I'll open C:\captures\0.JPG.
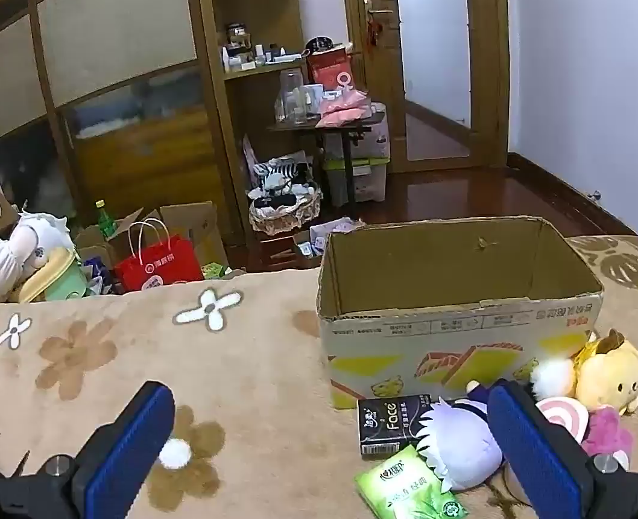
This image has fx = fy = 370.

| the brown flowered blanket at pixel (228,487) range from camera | 10in |
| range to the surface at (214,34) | 43in |
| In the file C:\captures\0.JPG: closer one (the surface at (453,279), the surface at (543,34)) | the surface at (453,279) |
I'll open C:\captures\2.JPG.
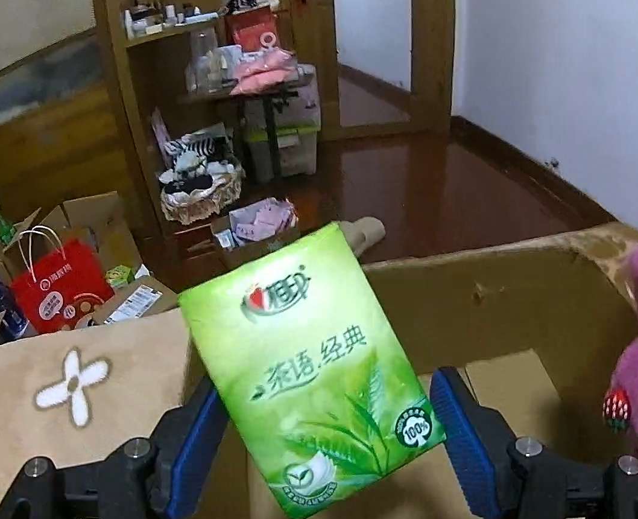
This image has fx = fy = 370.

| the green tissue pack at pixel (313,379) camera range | 4in |
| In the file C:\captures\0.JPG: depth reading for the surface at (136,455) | 3in |
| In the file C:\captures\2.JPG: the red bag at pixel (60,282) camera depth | 28in |
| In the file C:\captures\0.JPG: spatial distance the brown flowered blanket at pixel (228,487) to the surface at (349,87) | 66in |
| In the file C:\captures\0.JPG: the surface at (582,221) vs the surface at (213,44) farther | the surface at (582,221) |
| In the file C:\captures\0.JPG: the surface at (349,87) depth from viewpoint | 63in |
